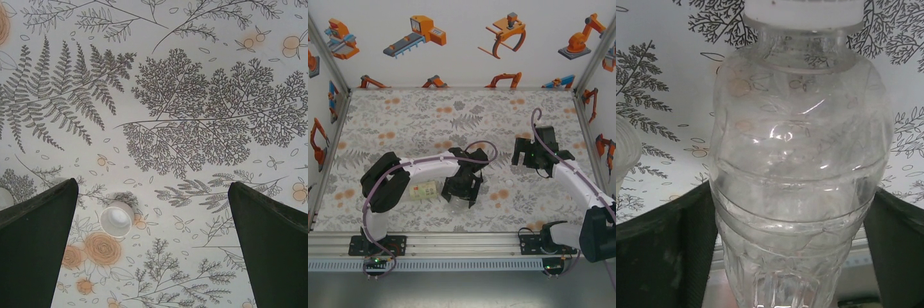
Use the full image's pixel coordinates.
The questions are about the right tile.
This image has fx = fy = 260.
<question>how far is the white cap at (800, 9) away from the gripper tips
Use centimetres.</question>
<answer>9.5</answer>
